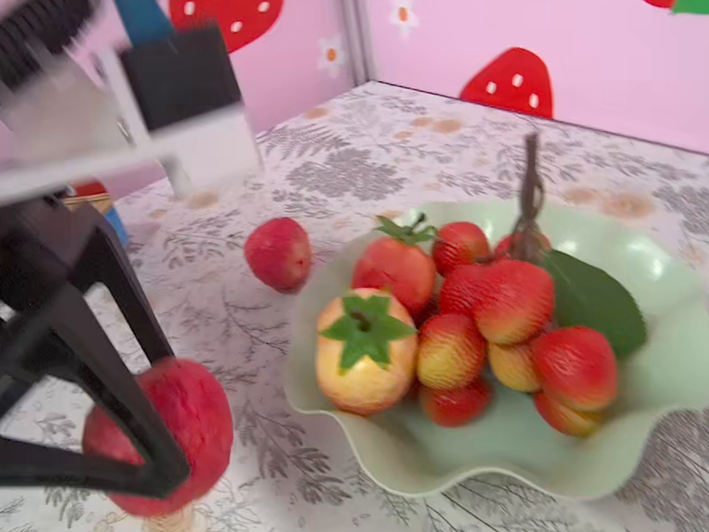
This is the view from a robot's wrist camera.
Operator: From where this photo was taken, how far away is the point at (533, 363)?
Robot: 10.1 in
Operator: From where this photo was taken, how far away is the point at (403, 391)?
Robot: 10.3 in
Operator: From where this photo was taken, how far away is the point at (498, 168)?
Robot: 22.0 in
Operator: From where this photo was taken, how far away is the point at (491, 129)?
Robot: 25.1 in
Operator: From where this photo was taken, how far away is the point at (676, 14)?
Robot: 20.0 in
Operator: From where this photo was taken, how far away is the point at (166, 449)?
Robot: 6.9 in
